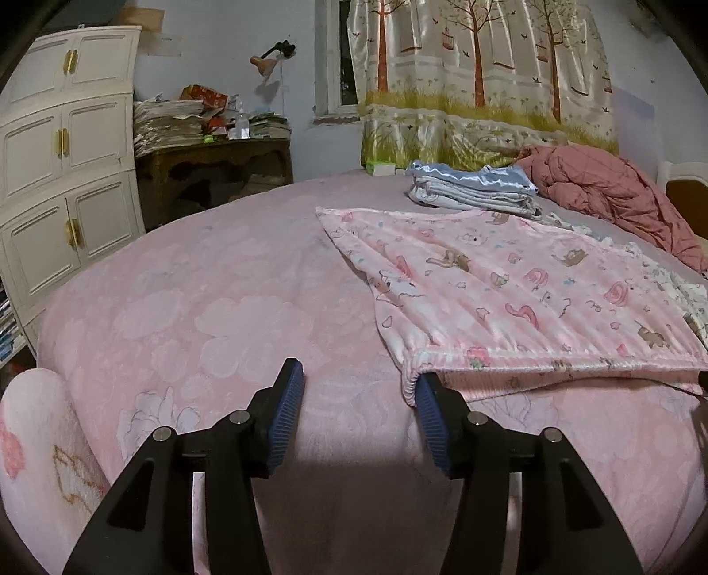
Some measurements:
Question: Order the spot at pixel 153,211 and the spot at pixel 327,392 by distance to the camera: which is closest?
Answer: The spot at pixel 327,392

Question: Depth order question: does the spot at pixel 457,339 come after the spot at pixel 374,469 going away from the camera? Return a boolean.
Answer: True

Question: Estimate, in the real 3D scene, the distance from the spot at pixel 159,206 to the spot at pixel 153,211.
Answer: 6.1 cm

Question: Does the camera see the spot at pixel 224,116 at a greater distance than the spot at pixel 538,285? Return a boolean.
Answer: True

